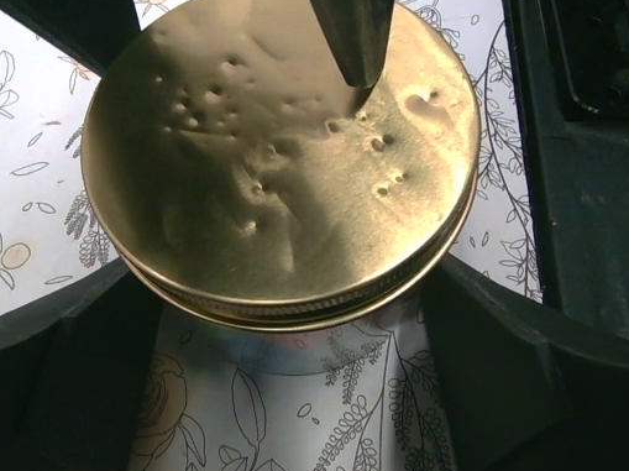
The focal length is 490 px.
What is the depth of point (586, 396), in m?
0.064
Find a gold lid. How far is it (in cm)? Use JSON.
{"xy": [272, 204], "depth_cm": 8.9}
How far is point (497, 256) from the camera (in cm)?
15.4
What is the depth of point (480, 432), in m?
0.100
